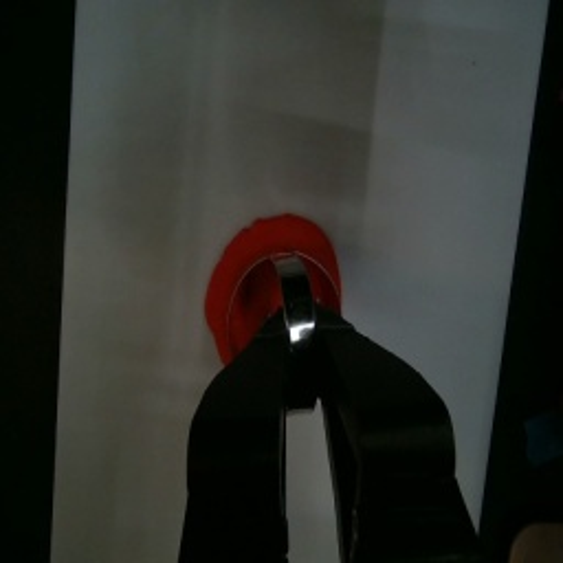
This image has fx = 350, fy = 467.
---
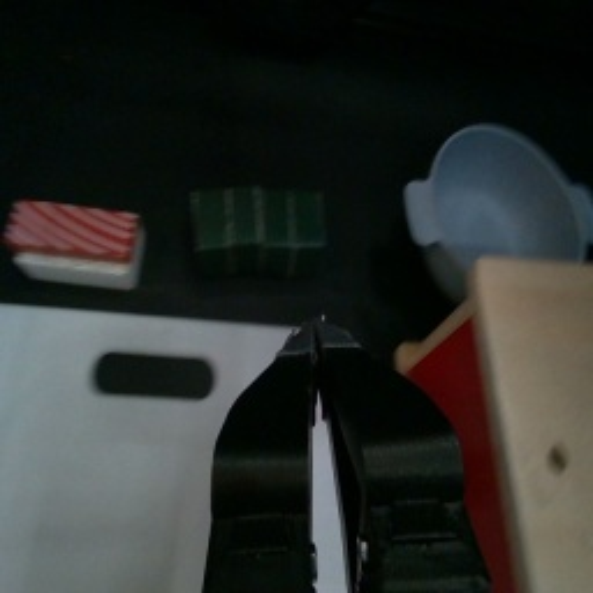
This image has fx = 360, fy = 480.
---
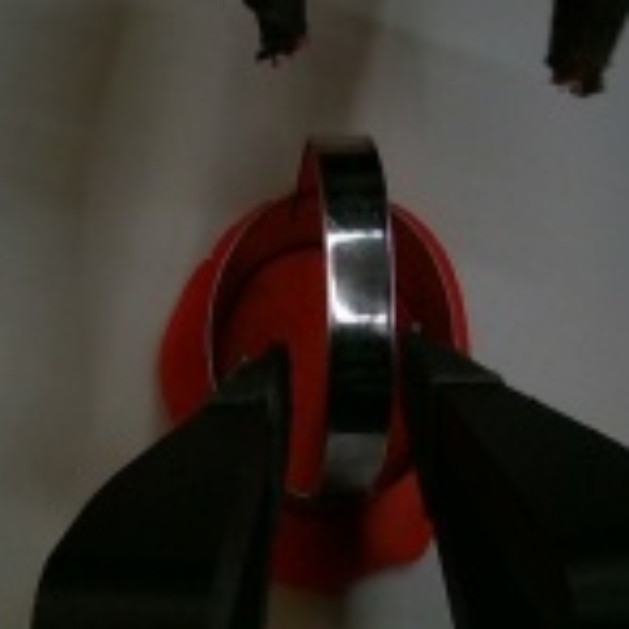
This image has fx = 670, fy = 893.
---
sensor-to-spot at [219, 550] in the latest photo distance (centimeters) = 7.6
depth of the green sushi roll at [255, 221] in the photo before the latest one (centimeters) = 27.2
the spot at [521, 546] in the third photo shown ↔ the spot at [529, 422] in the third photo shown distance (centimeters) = 2.0
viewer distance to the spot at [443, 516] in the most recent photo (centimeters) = 12.0
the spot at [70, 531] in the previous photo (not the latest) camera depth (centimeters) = 22.9
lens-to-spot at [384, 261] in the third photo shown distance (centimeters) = 12.8
